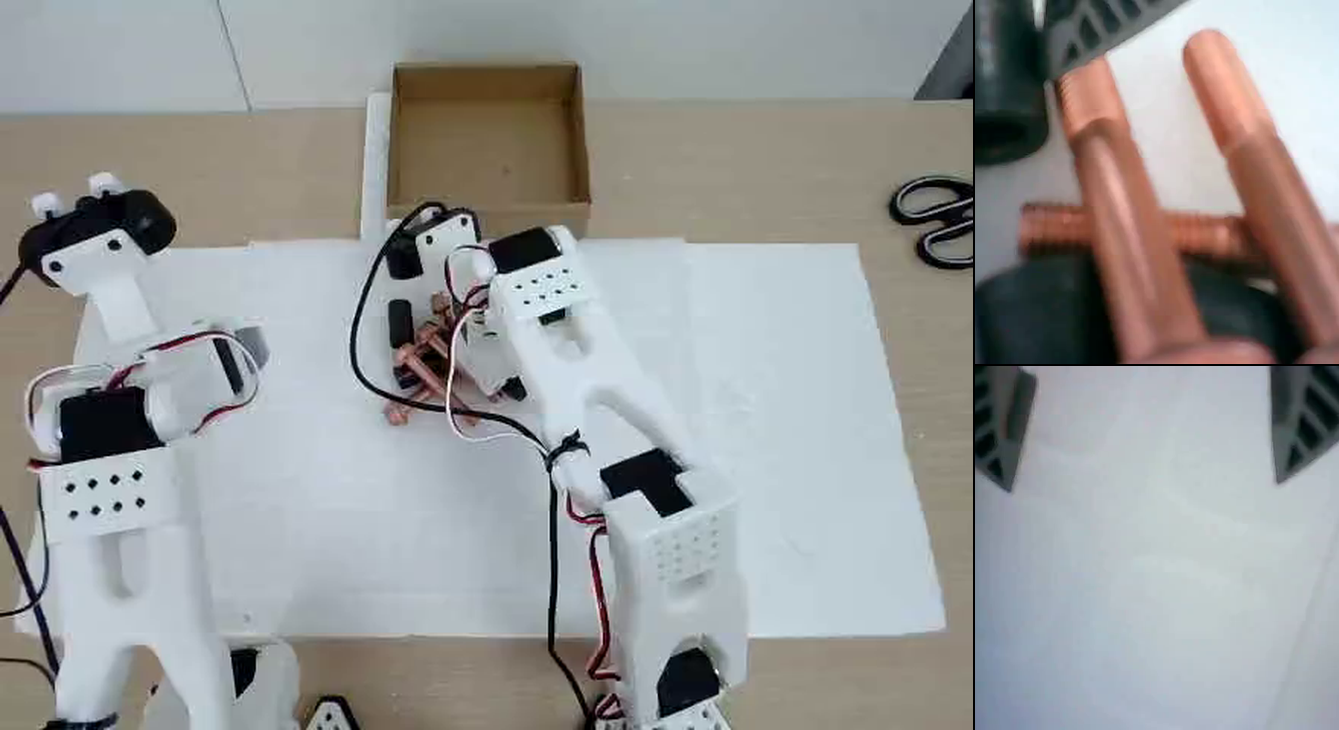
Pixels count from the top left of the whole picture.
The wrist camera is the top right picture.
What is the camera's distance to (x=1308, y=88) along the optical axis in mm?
123

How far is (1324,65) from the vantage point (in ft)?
0.398

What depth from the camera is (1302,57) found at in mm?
120

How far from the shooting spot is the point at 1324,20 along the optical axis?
4.59 inches

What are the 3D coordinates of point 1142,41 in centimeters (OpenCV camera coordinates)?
(-0.5, -4.7, 11.6)

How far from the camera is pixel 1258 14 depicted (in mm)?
116

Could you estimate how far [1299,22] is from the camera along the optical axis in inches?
4.59

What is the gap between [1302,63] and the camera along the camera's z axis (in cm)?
12.1

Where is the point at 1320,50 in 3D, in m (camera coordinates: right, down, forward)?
(0.056, -0.045, 0.120)

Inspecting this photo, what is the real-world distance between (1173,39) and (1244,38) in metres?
0.024

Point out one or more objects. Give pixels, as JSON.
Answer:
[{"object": "copper bolts", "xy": [1114, 198]}]

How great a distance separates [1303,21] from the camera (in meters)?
0.117
